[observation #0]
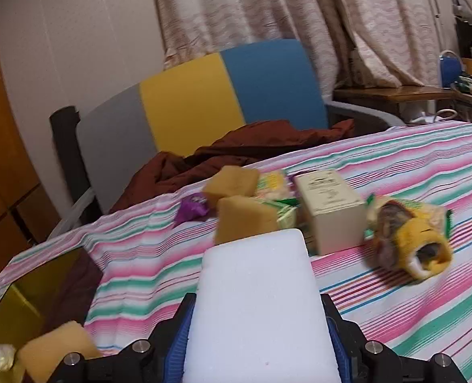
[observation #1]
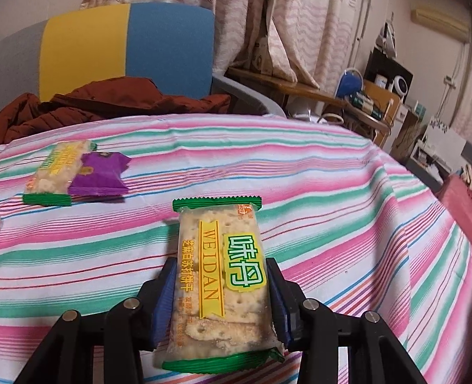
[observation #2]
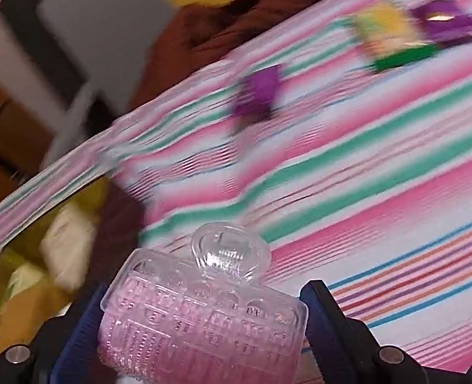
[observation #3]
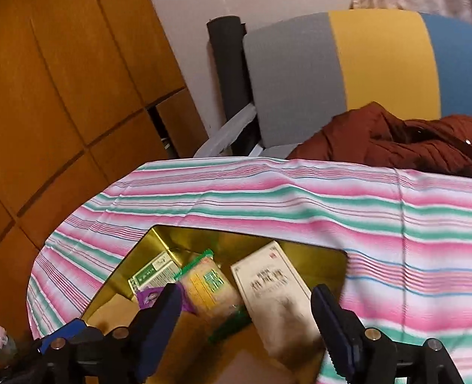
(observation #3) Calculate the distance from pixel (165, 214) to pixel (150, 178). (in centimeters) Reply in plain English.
The distance of pixel (165, 214) from pixel (150, 178) is about 23.3 centimeters.
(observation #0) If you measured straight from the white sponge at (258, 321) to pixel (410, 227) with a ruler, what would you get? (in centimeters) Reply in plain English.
The distance from the white sponge at (258, 321) to pixel (410, 227) is 15.1 centimeters.
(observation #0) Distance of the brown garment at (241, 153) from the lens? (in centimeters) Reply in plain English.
The z-distance from the camera to the brown garment at (241, 153) is 61.9 centimeters.
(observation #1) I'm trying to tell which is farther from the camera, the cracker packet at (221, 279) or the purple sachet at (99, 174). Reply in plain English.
From the camera's viewpoint, the farther of the cracker packet at (221, 279) and the purple sachet at (99, 174) is the purple sachet.
